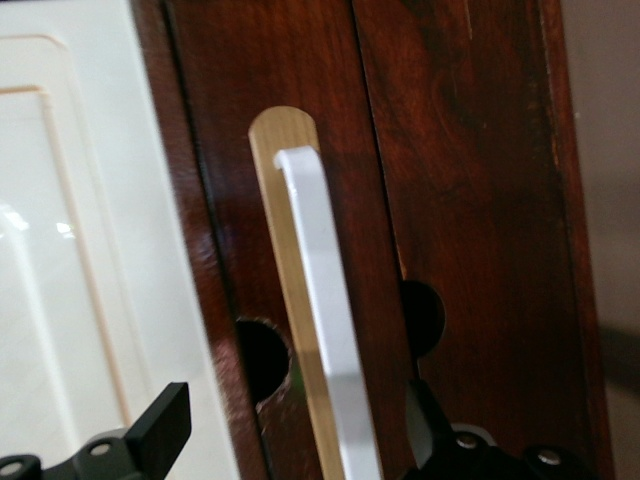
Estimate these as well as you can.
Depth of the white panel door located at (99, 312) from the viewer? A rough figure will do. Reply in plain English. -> The white panel door located at (99, 312) has a depth from the camera of 16 cm.
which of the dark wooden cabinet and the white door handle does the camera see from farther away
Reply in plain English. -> Of the dark wooden cabinet and the white door handle, the one with the larger depth is the dark wooden cabinet.
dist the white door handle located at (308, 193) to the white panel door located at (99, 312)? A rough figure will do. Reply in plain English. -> Taking depth into account, the white door handle located at (308, 193) and the white panel door located at (99, 312) are 10 cm apart.
